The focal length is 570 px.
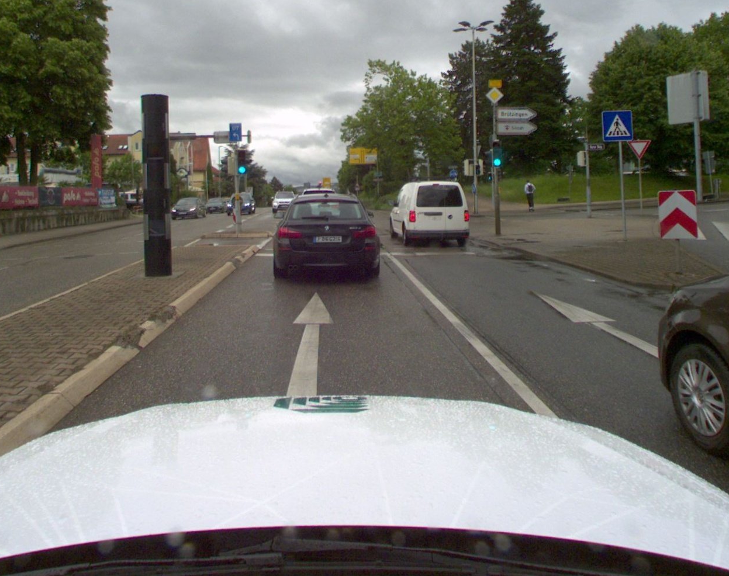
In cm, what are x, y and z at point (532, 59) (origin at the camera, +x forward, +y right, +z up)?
(5258, 1592, 2142)

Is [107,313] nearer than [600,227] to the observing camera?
Yes

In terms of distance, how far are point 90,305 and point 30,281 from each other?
13.3 feet

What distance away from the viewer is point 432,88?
4791 centimetres

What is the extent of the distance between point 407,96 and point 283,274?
43567 millimetres

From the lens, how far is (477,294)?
8.44 meters

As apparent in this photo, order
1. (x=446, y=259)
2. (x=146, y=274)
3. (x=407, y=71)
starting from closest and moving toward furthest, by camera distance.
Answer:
(x=146, y=274), (x=446, y=259), (x=407, y=71)

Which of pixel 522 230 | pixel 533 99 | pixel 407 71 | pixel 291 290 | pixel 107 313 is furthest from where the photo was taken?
pixel 533 99

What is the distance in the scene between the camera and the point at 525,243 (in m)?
15.3

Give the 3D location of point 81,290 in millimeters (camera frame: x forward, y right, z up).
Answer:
(8055, -4130, -41)

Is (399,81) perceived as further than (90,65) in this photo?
Yes

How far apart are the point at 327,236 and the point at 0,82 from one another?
30822mm

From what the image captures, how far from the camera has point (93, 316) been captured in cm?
627

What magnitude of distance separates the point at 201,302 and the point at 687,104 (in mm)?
37217

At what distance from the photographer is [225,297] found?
8040mm

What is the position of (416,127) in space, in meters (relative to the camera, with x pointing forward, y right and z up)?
(48.11, 4.42, 13.73)

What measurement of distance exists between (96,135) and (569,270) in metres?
33.2

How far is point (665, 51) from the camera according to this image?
47759 mm

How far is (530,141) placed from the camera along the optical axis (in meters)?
54.5

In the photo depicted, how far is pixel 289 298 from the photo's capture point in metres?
8.12

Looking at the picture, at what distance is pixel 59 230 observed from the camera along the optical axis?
2521 cm

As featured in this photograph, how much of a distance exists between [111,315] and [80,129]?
3266 centimetres

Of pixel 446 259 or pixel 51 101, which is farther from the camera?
pixel 51 101
